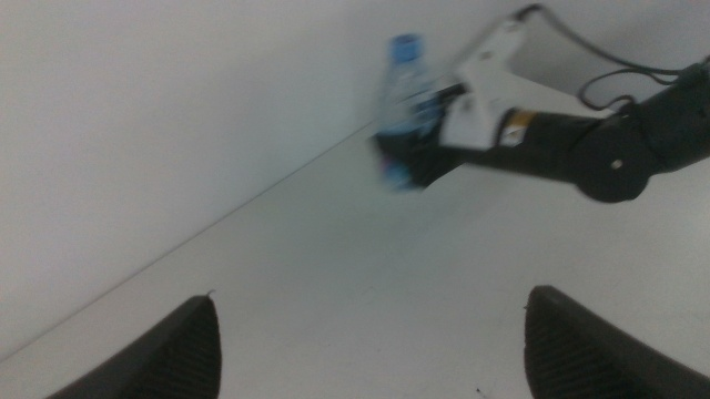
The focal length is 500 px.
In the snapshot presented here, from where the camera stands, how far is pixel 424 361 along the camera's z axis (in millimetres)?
497

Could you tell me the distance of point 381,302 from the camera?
55.9cm

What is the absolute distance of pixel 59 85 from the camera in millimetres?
446

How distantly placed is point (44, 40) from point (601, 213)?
2.005 ft

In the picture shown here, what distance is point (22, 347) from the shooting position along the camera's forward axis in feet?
1.758

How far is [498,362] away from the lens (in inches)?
19.07

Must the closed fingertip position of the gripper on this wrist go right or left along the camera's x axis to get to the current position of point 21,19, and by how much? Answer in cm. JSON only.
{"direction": "left", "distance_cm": 27.3}

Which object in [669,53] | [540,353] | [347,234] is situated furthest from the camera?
[669,53]

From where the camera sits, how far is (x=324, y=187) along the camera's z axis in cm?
71.7

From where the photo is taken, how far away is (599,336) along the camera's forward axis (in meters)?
0.091

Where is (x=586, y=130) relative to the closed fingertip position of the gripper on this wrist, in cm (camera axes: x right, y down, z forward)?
(16.9, -8.3, 25.8)

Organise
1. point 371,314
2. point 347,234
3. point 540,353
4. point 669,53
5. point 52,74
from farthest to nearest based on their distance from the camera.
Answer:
point 669,53 > point 347,234 > point 371,314 > point 52,74 > point 540,353

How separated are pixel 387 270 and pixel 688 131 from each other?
0.342 meters

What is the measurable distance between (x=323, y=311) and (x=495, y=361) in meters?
0.189

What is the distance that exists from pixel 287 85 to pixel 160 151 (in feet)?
0.575

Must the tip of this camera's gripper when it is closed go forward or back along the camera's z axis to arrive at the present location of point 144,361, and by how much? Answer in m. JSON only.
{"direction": "back", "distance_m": 0.032}

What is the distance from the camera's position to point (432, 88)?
0.438 meters

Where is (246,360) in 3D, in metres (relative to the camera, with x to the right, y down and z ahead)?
(-0.113, 0.169, 0.528)

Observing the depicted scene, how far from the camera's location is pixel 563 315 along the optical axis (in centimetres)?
10.0

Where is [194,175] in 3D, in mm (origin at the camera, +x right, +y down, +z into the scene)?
(-186, -29, 587)

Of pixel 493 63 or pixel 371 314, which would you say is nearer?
pixel 493 63

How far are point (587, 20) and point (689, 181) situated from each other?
1.051ft

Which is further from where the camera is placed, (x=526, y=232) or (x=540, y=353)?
(x=526, y=232)

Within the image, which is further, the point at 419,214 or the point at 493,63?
the point at 419,214

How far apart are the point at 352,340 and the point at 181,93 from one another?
0.316m

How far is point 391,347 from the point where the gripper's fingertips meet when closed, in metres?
0.415

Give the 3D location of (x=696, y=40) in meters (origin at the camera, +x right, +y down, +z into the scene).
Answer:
(0.488, -0.228, 0.717)
